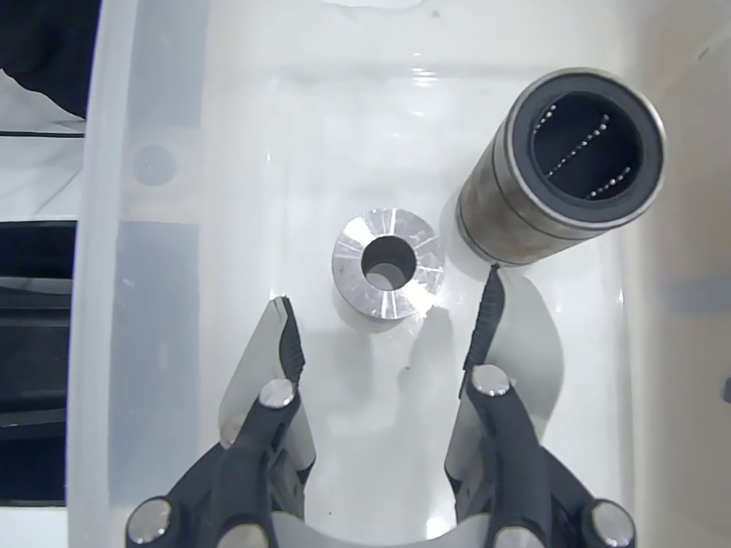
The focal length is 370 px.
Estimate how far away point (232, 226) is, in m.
0.169
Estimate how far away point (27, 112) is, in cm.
40.8
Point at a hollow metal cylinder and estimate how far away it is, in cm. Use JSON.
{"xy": [570, 167], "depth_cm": 13.5}
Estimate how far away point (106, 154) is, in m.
0.078
